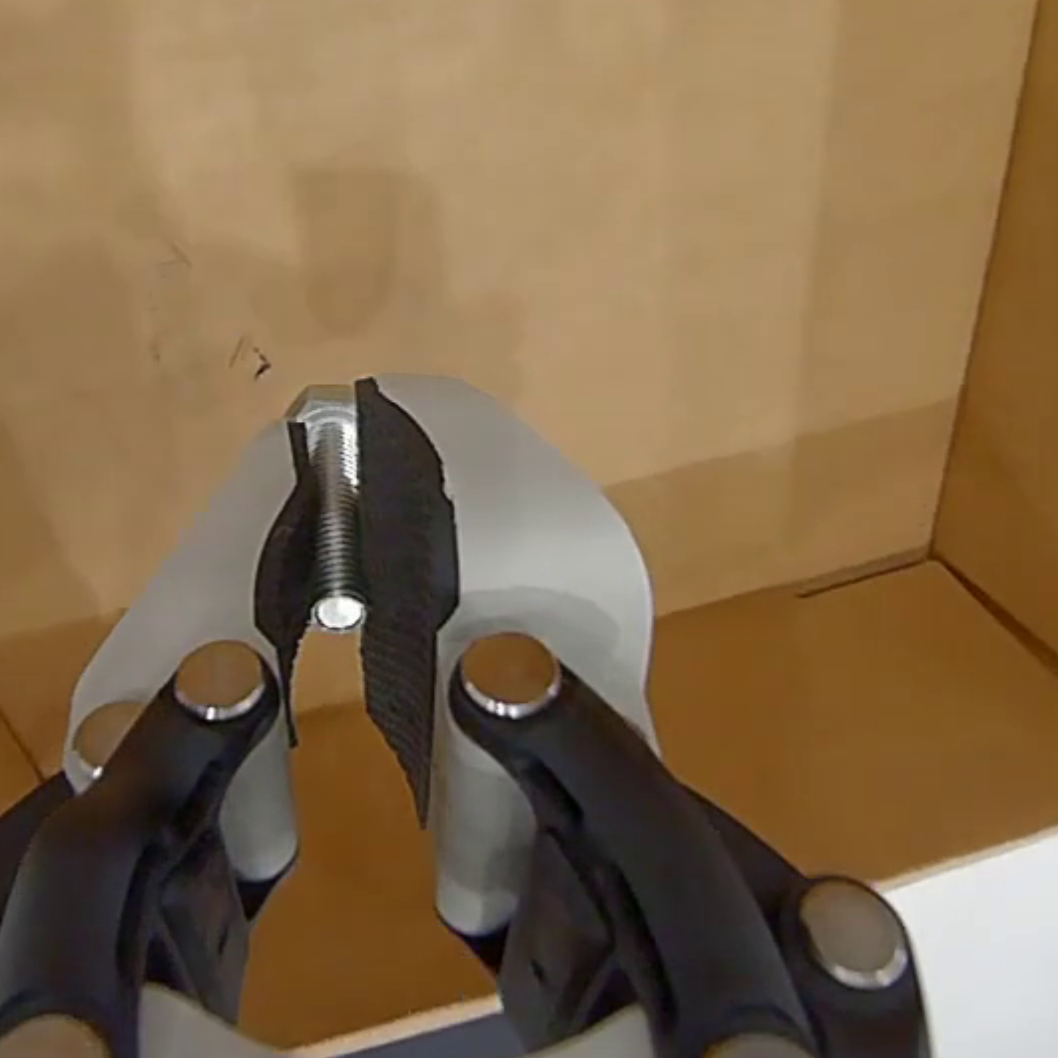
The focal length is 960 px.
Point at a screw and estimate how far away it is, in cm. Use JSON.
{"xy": [327, 411], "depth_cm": 12.5}
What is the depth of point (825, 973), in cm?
6.8
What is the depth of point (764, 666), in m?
0.196
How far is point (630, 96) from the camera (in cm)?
14.4
